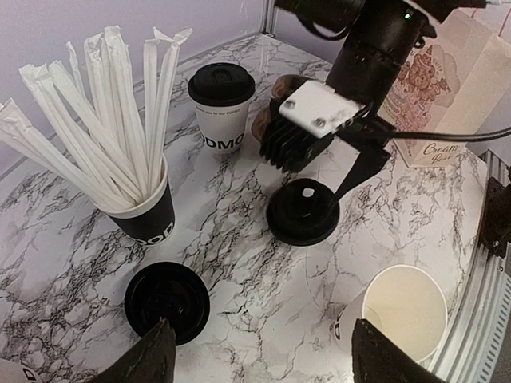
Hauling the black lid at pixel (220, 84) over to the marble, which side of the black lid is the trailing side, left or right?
right
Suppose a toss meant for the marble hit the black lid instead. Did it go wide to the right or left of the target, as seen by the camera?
right
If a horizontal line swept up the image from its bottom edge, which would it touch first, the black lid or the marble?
the marble
